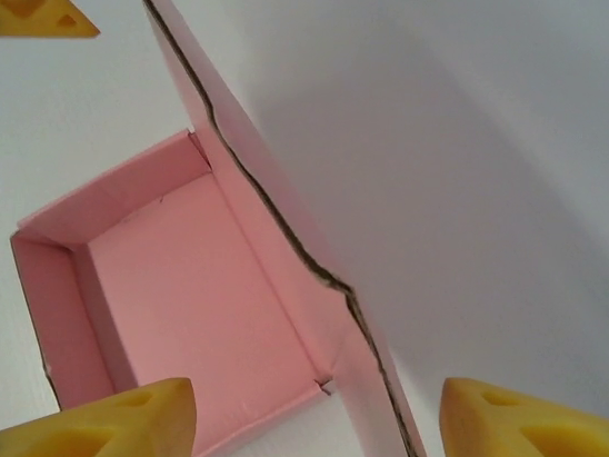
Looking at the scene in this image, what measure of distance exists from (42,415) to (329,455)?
0.146m

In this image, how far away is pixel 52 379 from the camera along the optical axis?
0.657 ft

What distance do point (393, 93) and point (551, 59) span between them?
10.0 cm

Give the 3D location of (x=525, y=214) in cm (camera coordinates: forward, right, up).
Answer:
(23.1, 12.0, 0.8)

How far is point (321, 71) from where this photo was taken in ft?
0.937

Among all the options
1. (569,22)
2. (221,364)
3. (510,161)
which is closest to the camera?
(221,364)

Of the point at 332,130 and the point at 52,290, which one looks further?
the point at 332,130

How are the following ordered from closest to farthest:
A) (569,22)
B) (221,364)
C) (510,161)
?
(221,364)
(510,161)
(569,22)

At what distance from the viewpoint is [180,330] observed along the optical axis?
0.225 m

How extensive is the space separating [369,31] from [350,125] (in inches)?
2.98

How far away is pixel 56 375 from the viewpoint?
0.203 metres

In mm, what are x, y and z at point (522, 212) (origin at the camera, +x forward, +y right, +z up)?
(231, 119, 8)

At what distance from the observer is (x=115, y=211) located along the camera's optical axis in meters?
0.255

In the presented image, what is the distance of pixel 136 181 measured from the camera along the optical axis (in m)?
0.248

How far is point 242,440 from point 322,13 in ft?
0.896

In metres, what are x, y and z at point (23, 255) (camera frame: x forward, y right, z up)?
(0.232, -0.148, -0.014)

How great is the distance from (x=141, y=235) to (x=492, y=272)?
0.194 m

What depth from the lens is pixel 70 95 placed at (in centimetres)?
29.7

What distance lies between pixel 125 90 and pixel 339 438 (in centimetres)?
25.4

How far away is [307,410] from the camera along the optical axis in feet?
0.688

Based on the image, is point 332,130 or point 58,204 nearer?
point 58,204

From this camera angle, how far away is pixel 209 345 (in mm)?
220

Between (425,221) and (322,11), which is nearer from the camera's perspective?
(425,221)
